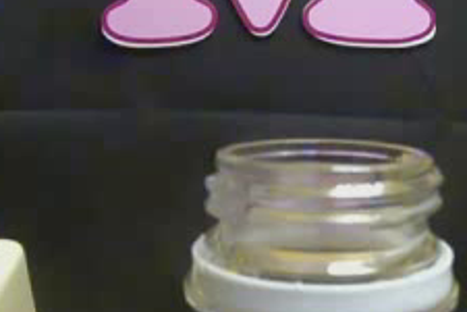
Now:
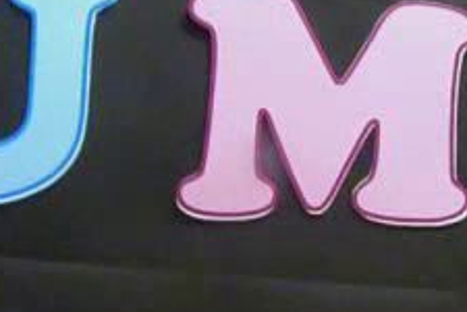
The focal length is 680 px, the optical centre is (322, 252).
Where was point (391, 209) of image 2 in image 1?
[347, 28]
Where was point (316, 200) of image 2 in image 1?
[261, 20]
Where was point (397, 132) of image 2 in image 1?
out of view
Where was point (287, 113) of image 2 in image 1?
out of view
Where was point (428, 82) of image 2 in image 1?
out of view
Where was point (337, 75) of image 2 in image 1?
out of view
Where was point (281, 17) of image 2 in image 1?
out of view
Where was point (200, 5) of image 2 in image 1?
out of view
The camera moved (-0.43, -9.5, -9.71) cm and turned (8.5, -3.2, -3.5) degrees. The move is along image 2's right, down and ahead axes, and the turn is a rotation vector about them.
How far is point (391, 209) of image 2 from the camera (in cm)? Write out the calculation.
In image 1: (347, 28)
Lens distortion: too large to triangulate
Depth ≈ 78.6 cm
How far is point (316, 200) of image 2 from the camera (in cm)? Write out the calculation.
In image 1: (261, 20)
Lens distortion: too large to triangulate
Depth ≈ 76.4 cm
